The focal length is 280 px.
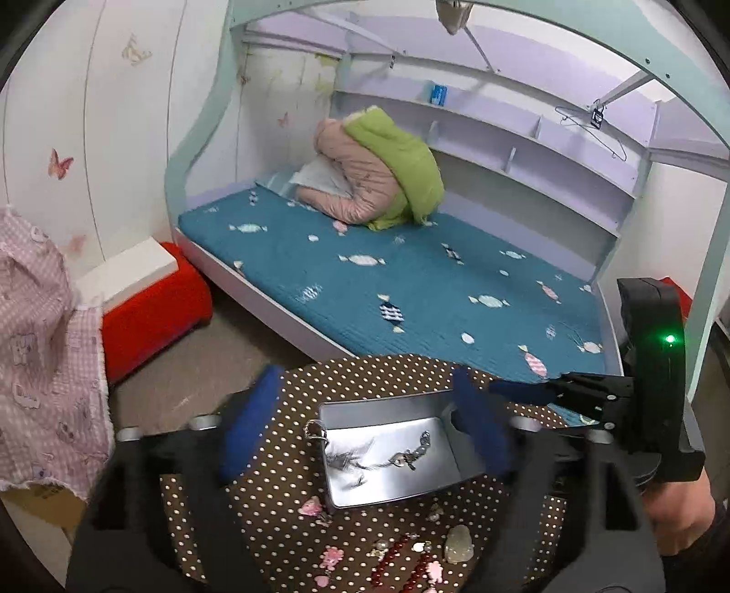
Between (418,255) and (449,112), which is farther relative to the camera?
(449,112)

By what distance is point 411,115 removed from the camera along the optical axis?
4.487 feet

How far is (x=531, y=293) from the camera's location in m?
1.08

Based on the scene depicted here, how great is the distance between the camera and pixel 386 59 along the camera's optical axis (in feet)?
4.16

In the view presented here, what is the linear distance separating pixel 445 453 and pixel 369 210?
42.38 inches

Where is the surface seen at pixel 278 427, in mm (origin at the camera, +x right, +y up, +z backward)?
(-90, -140, -258)

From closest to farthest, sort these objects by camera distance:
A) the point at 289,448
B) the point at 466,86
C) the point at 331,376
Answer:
1. the point at 289,448
2. the point at 331,376
3. the point at 466,86

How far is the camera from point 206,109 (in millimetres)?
913

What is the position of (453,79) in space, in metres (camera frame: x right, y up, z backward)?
(0.493, 1.202, -1.171)

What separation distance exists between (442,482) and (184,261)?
1188 mm

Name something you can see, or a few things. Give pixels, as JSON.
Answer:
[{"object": "small metal ring", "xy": [315, 431]}]

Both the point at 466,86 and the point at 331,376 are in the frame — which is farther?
the point at 466,86

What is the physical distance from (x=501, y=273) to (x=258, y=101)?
58.34 inches

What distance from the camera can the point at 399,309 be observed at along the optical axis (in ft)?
2.85

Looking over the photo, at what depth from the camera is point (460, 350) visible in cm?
76.9

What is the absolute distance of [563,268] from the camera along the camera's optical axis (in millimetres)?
1327

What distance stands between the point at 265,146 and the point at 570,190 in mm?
1670

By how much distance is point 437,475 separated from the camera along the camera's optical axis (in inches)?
9.38
